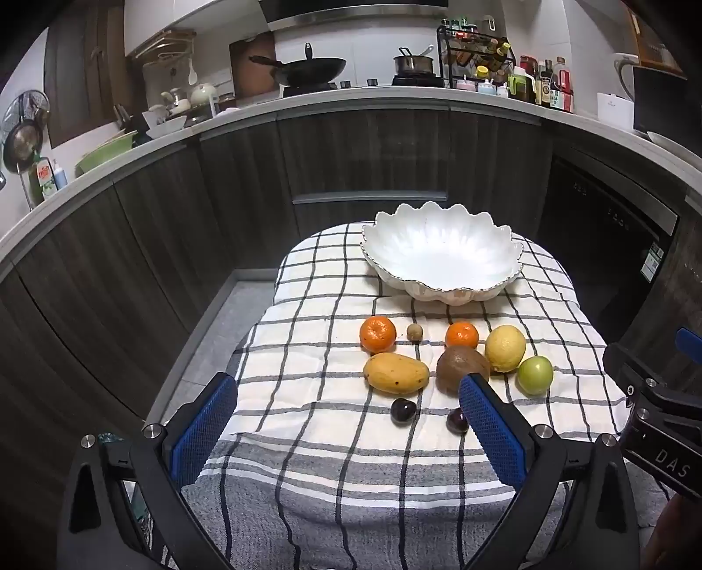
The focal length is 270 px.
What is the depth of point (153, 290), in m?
0.746
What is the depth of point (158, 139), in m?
0.634
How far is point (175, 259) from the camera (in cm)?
85.2
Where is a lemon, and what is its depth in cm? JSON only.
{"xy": [505, 345], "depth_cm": 27.7}
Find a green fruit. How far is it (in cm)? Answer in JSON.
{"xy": [535, 375], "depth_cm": 24.7}
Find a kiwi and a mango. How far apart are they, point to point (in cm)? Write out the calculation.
Kiwi: pixel (459, 361), depth ≈ 27.1 cm
Mango: pixel (391, 372), depth ≈ 28.5 cm
Gap across the image ≈ 7.6 cm
Depth gap = 28.5 - 27.1 = 1.4 cm
Distance = √(gap across the image² + depth gap²) = √(7.6² + 1.4²) = 7.7 cm
